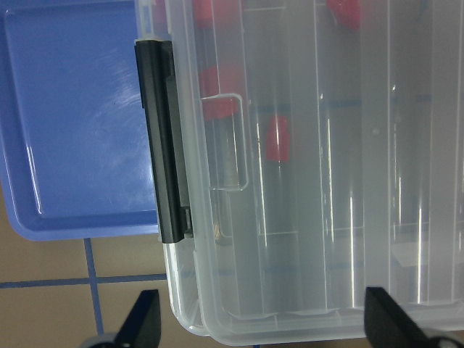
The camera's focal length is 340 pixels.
The width across the latch near (x=163, y=138) works out to 2.8 centimetres.
The maximum extent of the latch near (x=163, y=138) is roughly 17.4 centimetres.
Measured from the camera, the latch near (x=163, y=138) is 28.6 centimetres away.
